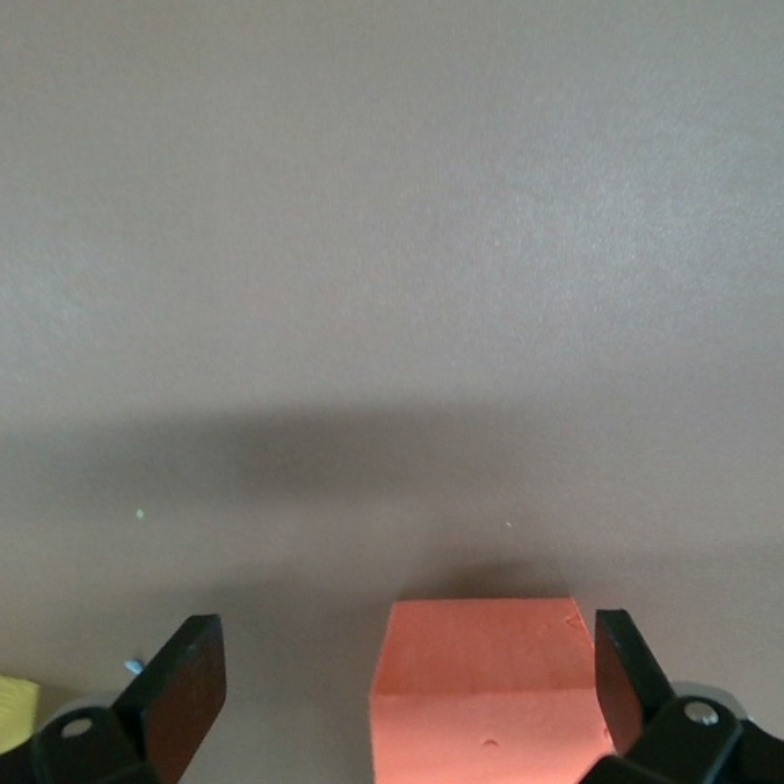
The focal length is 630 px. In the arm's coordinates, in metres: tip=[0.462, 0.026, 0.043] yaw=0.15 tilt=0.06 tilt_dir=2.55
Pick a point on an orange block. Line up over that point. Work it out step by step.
Orange block: pixel (484, 690)
Going straight down, the gripper lands at: (424, 561)
Offset right in the picture ≈ 0.019 m
Offset up in the picture ≈ -0.017 m
Picture right, in the arm's axes = (cos(yaw), sin(yaw)) = (cos(0.15), sin(0.15)) = (0.989, 0.149)
Picture up, in the arm's axes = (-sin(yaw), cos(yaw)) = (-0.149, 0.989)
Move = offset right × picture right + offset up × picture up = 0.019 × (0.989, 0.149) + (-0.017) × (-0.149, 0.989) = (0.021, -0.014) m
New position = tip + move = (0.462, 0.026) + (0.021, -0.014) = (0.483, 0.012) m
Distance to move = √(0.021² + (-0.014)²) = 0.025 m
Lined up to begin with (within 0.02 m)? 0.025 ≥ 0.02, so no
